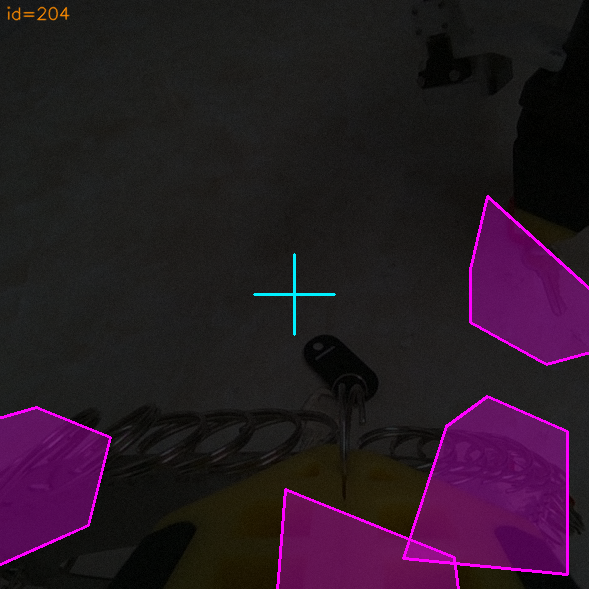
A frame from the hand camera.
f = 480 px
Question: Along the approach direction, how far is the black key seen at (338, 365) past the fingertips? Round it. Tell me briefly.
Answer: It's 14 cm.

